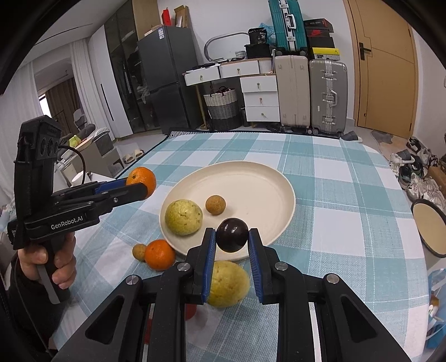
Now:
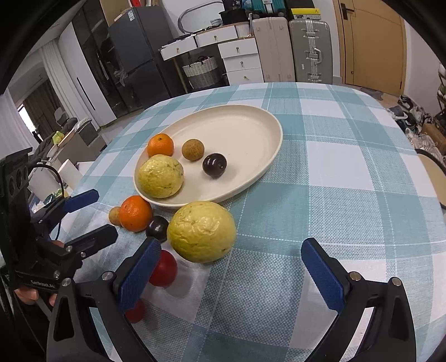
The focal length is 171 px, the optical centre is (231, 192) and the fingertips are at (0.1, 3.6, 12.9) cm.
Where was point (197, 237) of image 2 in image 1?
[222, 291]
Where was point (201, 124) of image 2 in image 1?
[222, 176]
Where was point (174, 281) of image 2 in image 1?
[193, 316]
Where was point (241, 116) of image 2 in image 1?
[260, 175]
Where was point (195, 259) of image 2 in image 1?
[216, 305]
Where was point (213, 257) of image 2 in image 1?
[230, 304]
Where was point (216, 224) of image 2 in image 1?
[237, 283]
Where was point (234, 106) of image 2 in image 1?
[254, 163]
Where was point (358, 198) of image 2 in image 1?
[349, 263]
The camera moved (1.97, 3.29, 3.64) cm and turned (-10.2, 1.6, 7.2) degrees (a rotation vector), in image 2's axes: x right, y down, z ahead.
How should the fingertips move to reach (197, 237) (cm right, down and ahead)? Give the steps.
In image 1: (222, 291)
Lens distortion: significant, but it mostly cancels in the depth
With the camera's turn undone = (222, 291) rotated by (10.2, -1.6, -7.2) degrees = (228, 255)
Parallax in x = 228 - 197 = 31 px
Pixels from centre = 228 - 231 = -3 px
Depth = (focal length * move right - pixels from centre * move ahead) / parallax = (171 * 1.97 - (-3) * 3.64) / 31 = (336.87 - (-10.92)) / 31 = 347.79 / 31 = 11.2 cm
Right of the camera: about -2.3 cm
Down from the camera: about 3.1 cm
Offset = (right, down, depth) - fingertips = (-2.3, 3.1, 11.2) - (0.1, 3.6, 12.9) = (-2.4, -0.5, -1.7) cm
Would the fingertips close on that exact spot? maybe
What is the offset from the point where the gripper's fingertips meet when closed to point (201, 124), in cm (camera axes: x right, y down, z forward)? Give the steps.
In image 1: (222, 176)
Lens distortion: too large to triangulate
Depth by eye: about 28.1 cm
Right of the camera: about -5.2 cm
Down from the camera: about -11.9 cm
Offset = (right, down, depth) - fingertips = (-5.2, -11.9, 28.1) - (0.1, 3.6, 12.9) = (-5.3, -15.5, 15.2) cm
Would the fingertips close on that exact spot? no
